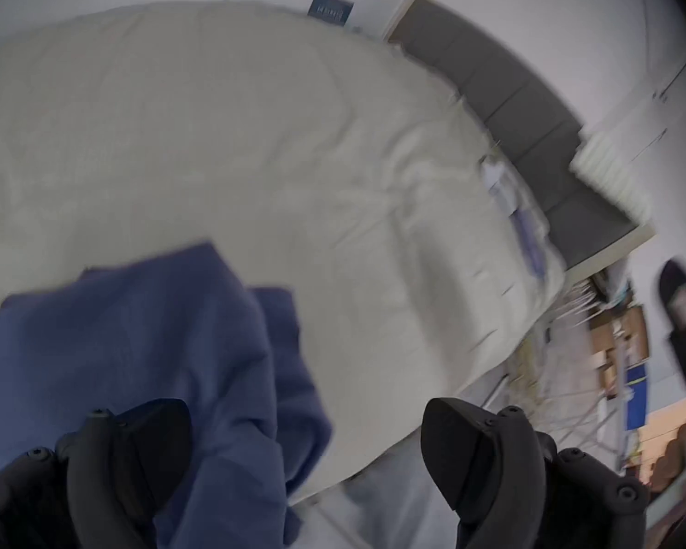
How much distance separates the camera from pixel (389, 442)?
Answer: approx. 0.202 meters
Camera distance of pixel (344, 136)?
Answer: approx. 0.318 meters
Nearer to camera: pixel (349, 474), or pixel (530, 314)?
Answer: pixel (349, 474)
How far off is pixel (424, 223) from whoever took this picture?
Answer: approx. 0.337 meters
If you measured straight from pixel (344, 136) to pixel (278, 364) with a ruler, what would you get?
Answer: approx. 0.291 meters
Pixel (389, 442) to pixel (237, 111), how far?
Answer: approx. 0.377 meters
